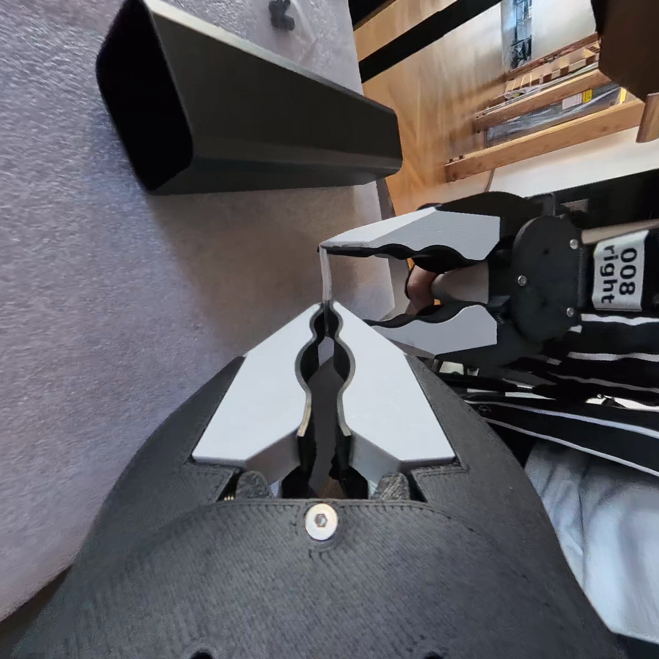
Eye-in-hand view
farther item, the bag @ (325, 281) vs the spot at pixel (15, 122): the bag @ (325, 281)
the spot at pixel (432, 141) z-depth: 2746 millimeters
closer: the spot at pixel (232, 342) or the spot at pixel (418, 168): the spot at pixel (232, 342)
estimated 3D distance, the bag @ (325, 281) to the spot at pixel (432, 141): 3346 millimeters
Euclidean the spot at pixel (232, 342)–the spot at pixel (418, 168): 2810 millimeters
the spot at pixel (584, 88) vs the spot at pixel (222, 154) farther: the spot at pixel (584, 88)
